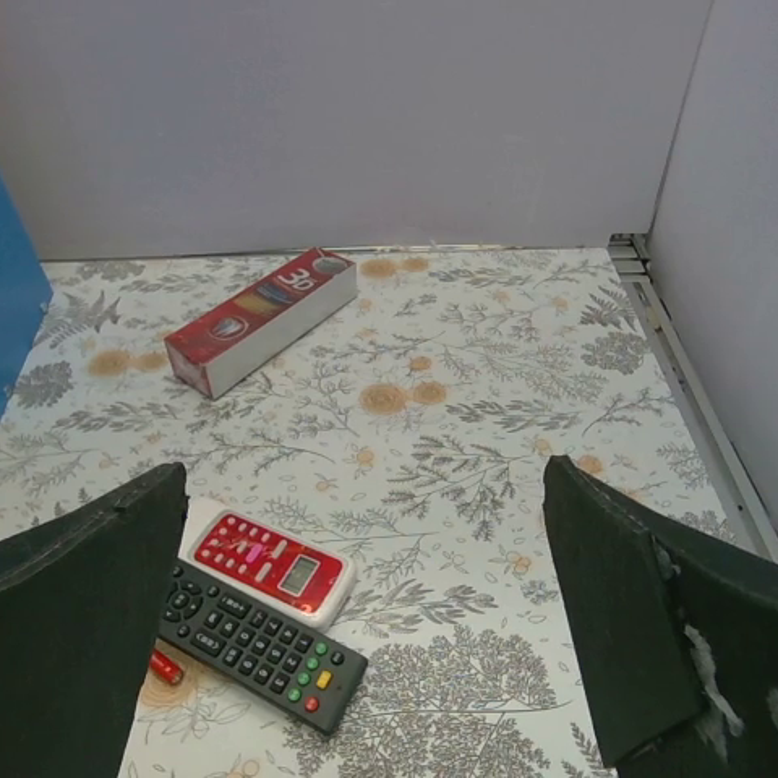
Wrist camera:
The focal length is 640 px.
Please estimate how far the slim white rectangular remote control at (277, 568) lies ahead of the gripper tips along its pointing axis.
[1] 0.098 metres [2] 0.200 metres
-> [1]
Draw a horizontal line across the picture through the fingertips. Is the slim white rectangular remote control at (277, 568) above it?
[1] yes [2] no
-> [2]
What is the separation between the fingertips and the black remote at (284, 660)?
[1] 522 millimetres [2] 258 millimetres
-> [2]
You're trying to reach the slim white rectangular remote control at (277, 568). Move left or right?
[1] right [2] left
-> [2]
